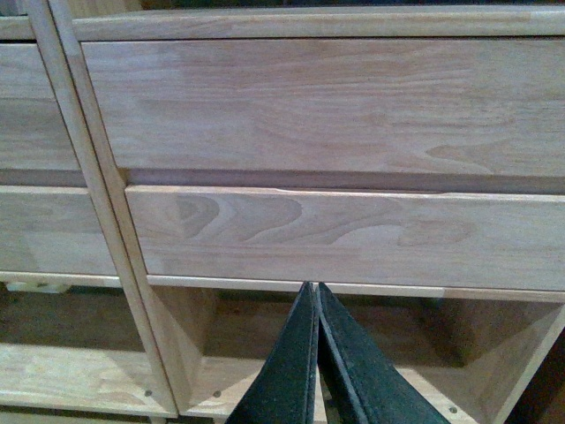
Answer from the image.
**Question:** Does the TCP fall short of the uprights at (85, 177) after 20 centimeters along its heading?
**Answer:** Yes.

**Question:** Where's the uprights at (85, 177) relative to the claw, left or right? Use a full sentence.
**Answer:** In the photo, the uprights at (85, 177) is found to the left of the gripper.

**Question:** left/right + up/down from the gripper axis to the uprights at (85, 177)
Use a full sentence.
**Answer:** To center the uprights at (85, 177) on the tool axis, the gripper moves 23.4 centimeters left and 9.2 centimeters down.

